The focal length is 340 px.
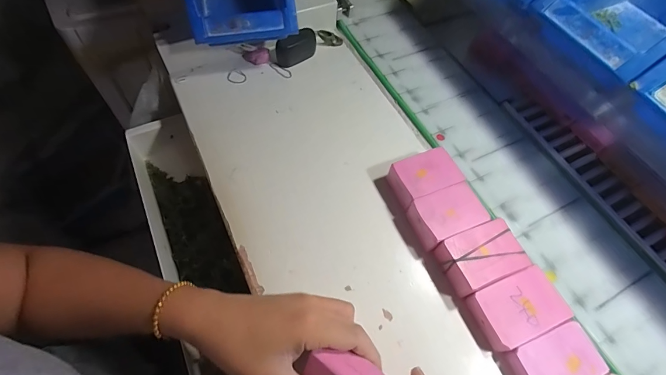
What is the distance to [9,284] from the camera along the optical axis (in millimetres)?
274

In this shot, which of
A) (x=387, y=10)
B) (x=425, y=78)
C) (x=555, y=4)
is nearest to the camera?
(x=555, y=4)

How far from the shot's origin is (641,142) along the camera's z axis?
1.017ft

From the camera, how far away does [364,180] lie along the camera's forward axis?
0.397 metres

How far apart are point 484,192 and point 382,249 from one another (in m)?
0.139

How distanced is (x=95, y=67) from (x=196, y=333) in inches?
25.11

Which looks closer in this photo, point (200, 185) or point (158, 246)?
point (158, 246)

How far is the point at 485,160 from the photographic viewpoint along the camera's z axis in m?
0.410

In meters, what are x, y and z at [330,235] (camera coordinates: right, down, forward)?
(-0.003, 0.051, 0.363)

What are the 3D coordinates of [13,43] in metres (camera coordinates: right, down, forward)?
(-0.843, -0.380, 0.894)

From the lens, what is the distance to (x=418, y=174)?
0.368m

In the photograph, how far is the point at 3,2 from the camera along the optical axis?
803 millimetres

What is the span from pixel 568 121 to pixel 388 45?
0.865ft

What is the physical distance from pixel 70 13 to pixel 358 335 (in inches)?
30.40

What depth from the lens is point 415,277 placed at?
34.2 cm

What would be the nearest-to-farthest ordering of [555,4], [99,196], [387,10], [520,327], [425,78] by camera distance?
[520,327], [555,4], [425,78], [387,10], [99,196]

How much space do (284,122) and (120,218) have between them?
0.903 metres

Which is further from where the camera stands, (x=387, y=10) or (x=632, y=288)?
(x=387, y=10)

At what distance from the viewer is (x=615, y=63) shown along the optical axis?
0.999 feet

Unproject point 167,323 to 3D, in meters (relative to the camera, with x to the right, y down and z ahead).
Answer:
(-0.125, 0.103, 0.256)

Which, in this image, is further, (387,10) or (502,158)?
(387,10)

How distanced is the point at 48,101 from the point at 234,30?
100.3 cm

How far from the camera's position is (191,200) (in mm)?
485
